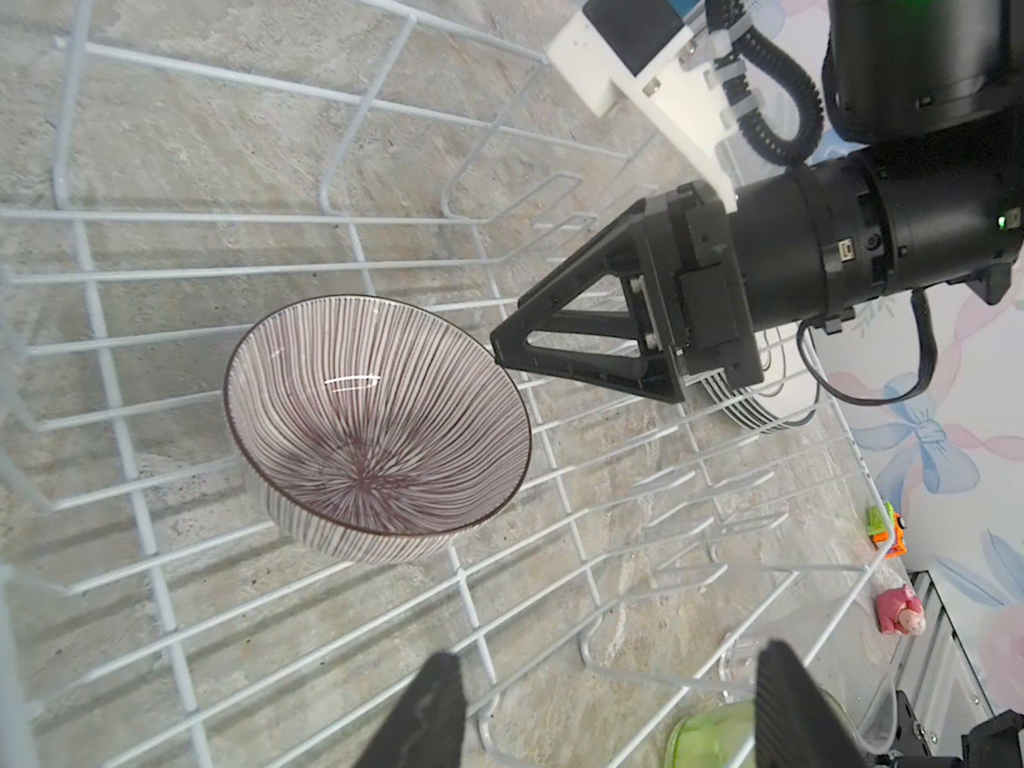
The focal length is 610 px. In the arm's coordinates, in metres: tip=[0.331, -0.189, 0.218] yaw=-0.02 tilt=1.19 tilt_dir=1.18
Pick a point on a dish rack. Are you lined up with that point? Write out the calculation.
Dish rack: at (199, 664)
Going straight down, the gripper lands at: (208, 733)
Offset right in the picture ≈ -0.009 m
Offset up in the picture ≈ 0.021 m
Picture right, in the arm's axes = (cos(yaw), sin(yaw)) = (cos(-0.02), sin(-0.02)) = (1.000, -0.020)
Picture up, in the arm's axes = (-sin(yaw), cos(yaw)) = (0.020, 1.000)
Move = offset right · picture right + offset up · picture up = -0.009 · (1.000, -0.020) + 0.021 · (0.020, 1.000) = (-0.009, 0.021) m
New position = tip + move = (0.331, -0.189) + (-0.009, 0.021) = (0.322, -0.168) m
Distance to move = √((-0.009)² + 0.021²) = 0.023 m
Lined up (within 0.02 m)? 0.023 ≥ 0.02, so no
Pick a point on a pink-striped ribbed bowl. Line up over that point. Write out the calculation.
Pink-striped ribbed bowl: at (374, 410)
Going straight down, the gripper lands at: (208, 733)
Offset right in the picture ≈ 0.019 m
Offset up in the picture ≈ 0.111 m
Picture right, in the arm's axes = (cos(yaw), sin(yaw)) = (cos(-0.02), sin(-0.02)) = (1.000, -0.020)
Picture up, in the arm's axes = (-sin(yaw), cos(yaw)) = (0.020, 1.000)
Move = offset right · picture right + offset up · picture up = 0.019 · (1.000, -0.020) + 0.111 · (0.020, 1.000) = (0.021, 0.111) m
New position = tip + move = (0.331, -0.189) + (0.021, 0.111) = (0.352, -0.078) m
Distance to move = √(0.021² + 0.111²) = 0.113 m
Lined up to begin with (within 0.02 m)? 0.113 ≥ 0.02, so no
